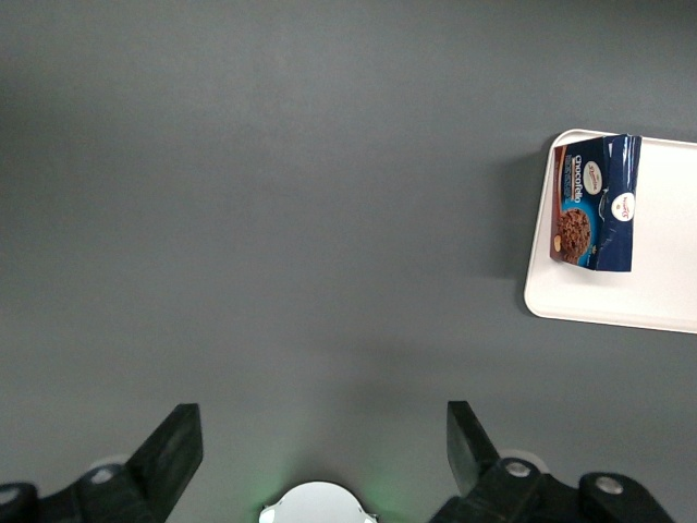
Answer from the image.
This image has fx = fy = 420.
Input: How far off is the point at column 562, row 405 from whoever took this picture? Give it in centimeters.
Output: 59.6 cm
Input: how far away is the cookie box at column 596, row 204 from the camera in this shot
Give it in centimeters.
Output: 44.7 cm
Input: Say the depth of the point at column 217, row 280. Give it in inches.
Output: 22.5 in
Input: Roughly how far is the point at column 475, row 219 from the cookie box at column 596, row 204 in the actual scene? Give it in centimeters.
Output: 13.9 cm
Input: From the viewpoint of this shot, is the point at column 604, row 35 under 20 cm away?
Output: no
